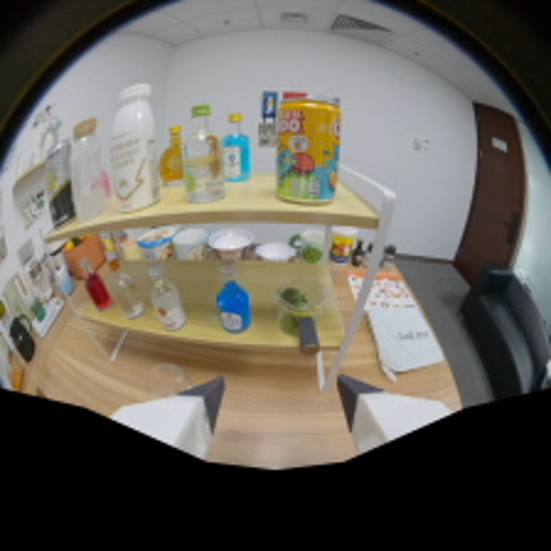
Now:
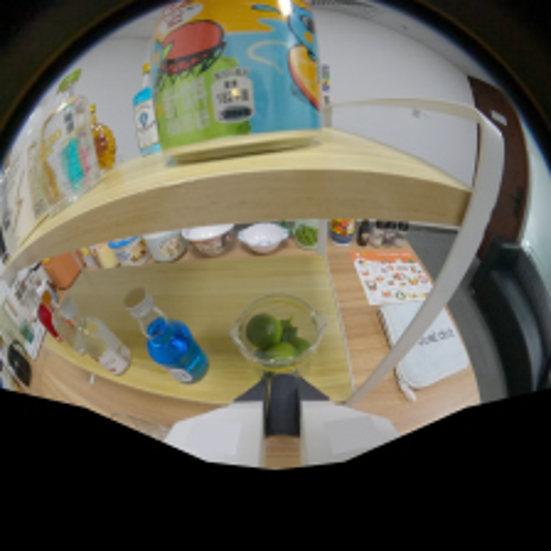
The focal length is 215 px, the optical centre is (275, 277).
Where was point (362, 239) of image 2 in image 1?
[356, 261]
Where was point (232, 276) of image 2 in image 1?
[262, 272]
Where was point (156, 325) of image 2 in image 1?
[229, 285]
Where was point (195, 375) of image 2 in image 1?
[243, 323]
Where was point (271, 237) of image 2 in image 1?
[282, 254]
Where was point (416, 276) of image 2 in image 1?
[400, 292]
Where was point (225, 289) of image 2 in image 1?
[257, 279]
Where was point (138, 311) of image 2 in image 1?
[228, 270]
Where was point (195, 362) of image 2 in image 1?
[245, 314]
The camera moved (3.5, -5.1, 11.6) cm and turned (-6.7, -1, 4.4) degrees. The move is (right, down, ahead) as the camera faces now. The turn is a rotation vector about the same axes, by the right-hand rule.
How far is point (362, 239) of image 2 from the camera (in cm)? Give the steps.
In image 1: (356, 261)
Lens distortion: too large to triangulate
Depth ≈ 55.8 cm
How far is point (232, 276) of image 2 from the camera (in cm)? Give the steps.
In image 1: (262, 272)
Lens distortion: small
Without the rotation = (262, 272) rotated by (6.7, 1, -4.4) degrees = (264, 248)
Parallax in x = 264 - 232 = 32 px
Pixels from centre = 264 - 275 = -11 px
Depth = (focal length × move right - pixels from centre × move ahead) / parallax = (215 × 3.5 - (-11) × 11.6) / 32 = (752.5 - (-127.6)) / 32 = 880.1 / 32 = 27.5 cm
